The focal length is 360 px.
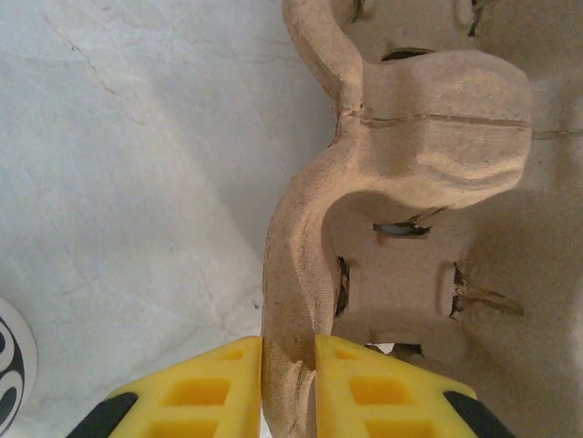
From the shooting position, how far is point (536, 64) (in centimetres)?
11.2

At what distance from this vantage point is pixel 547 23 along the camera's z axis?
109mm

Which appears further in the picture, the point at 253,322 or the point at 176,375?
the point at 253,322

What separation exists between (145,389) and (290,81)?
0.115 meters

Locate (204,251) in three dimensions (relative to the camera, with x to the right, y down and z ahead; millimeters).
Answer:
(-31, 12, 136)

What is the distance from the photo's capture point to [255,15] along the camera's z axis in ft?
0.445

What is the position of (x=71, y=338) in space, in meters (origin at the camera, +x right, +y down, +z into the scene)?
(-0.080, 0.044, 0.131)

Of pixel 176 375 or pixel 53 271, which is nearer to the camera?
pixel 176 375

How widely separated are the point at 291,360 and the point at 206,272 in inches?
2.26

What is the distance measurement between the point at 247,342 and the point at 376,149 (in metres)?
0.062

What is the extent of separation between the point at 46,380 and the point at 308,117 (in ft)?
0.456

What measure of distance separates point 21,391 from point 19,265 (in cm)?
4.3

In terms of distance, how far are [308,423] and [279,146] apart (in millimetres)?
94

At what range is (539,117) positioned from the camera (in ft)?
0.348

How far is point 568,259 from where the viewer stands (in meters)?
0.109

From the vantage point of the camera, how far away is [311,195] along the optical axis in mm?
91

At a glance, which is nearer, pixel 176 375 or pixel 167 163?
pixel 176 375

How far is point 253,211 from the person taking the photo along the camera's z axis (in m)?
0.138

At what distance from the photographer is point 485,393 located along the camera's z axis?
123mm

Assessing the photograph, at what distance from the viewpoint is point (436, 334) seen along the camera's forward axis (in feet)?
0.454

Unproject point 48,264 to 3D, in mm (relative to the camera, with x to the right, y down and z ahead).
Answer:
(-87, 16, 129)
